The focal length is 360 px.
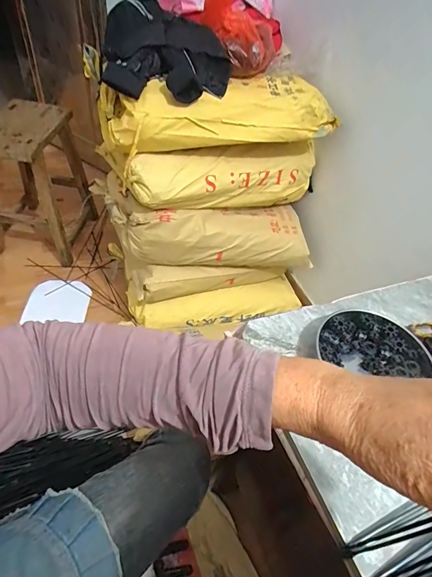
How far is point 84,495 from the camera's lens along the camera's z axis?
45.1 centimetres

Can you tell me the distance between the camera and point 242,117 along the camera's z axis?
3.121 feet

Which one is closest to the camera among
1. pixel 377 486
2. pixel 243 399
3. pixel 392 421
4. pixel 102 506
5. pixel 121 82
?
pixel 392 421

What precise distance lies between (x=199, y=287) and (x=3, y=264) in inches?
39.01

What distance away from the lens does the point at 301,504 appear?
0.94 m

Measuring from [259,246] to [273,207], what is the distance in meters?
0.19

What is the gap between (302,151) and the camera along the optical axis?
1.16m

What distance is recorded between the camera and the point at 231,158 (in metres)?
1.07

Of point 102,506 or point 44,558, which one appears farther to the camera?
point 102,506

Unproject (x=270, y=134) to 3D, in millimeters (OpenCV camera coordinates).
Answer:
(152, -428, 999)

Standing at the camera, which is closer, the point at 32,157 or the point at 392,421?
the point at 392,421

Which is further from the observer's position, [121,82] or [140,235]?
[140,235]

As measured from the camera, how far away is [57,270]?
1621 millimetres

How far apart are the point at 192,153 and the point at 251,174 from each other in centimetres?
19.5

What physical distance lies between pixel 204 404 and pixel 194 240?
909 mm

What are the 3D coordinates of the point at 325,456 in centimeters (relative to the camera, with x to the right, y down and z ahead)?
(11.0, 16.8, 35.9)

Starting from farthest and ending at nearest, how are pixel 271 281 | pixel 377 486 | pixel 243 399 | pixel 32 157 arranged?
1. pixel 271 281
2. pixel 32 157
3. pixel 377 486
4. pixel 243 399

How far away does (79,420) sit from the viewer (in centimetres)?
25.5

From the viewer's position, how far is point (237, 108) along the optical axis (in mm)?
949

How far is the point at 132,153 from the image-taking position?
0.94 metres

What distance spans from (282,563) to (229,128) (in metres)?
1.12

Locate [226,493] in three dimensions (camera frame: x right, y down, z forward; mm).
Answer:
(28, 566, 995)

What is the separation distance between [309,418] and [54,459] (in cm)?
94.0
